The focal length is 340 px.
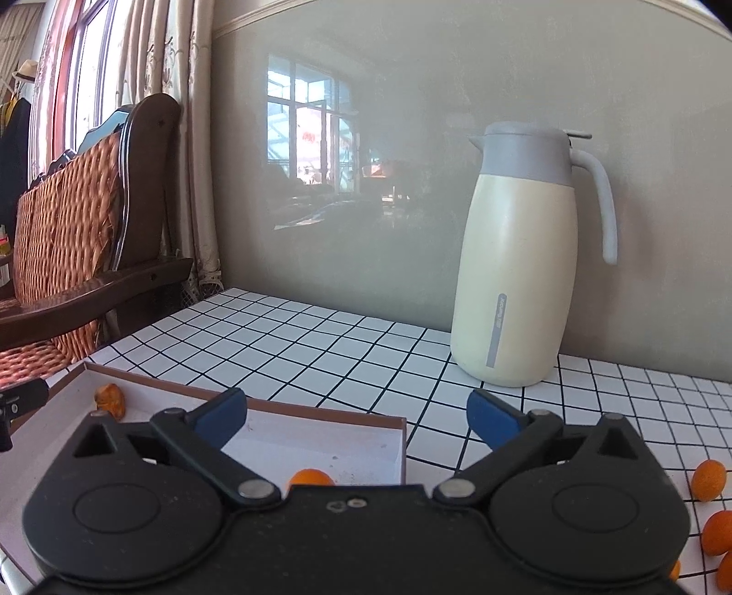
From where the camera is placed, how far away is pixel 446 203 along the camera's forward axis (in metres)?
0.443

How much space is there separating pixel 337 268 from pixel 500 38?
44.0cm

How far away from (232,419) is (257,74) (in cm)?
62.0

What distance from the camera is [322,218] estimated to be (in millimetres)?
536

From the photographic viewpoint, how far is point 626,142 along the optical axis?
297mm

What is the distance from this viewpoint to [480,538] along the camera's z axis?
4.4 cm

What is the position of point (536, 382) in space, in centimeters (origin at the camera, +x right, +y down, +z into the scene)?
(19.7, 7.8, 33.7)

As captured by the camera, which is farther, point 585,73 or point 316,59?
point 316,59

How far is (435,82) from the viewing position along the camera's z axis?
0.386 m

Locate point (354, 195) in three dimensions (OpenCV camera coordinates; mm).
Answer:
(-6, -177, 499)

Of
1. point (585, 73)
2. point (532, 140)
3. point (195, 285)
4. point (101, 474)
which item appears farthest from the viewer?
point (195, 285)

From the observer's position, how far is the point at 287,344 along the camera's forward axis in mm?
430

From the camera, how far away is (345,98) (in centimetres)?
45.0

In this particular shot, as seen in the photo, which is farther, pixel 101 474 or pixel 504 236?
pixel 504 236

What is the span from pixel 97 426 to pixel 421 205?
459 millimetres

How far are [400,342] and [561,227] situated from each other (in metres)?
0.243

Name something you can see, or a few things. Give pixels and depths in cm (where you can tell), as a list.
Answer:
- grey lid (526, 156): 26.5 cm
- round orange fruit (310, 478)

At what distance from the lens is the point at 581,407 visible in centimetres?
29.4
